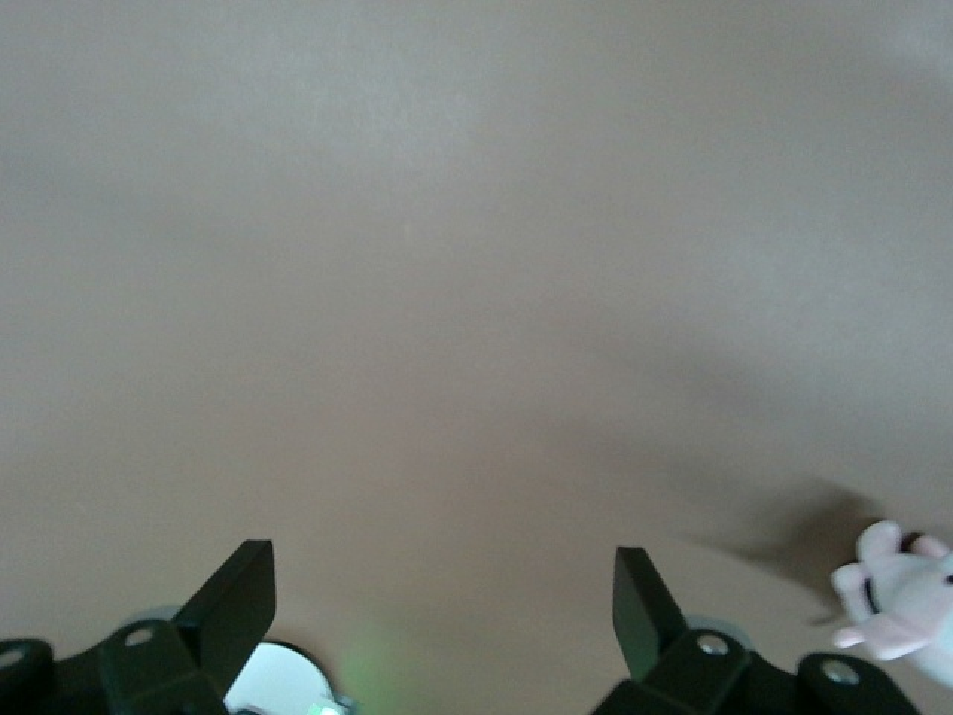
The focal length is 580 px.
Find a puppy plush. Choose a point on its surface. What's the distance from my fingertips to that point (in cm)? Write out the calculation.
Where the fingertips would meet: pixel (444, 582), depth ≈ 16.4 cm
Puppy plush: pixel (901, 604), depth ≈ 52.1 cm
Forward = object depth − fingertip depth = 52.1 − 16.4 = 35.7 cm
Right of the fingertips ≈ 39.3 cm
Down from the fingertips ≈ 15.6 cm
Total distance = √(forward² + right² + down²) = √(35.7² + 39.3² + 15.6²) = 55.3 cm
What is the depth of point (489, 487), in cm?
59.8
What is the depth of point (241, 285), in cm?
57.0
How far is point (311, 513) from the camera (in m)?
0.625
